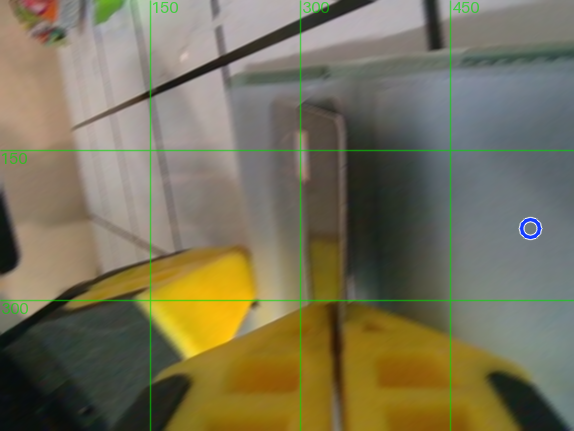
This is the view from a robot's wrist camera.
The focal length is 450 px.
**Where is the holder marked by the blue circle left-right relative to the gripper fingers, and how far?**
right by 1.2 in

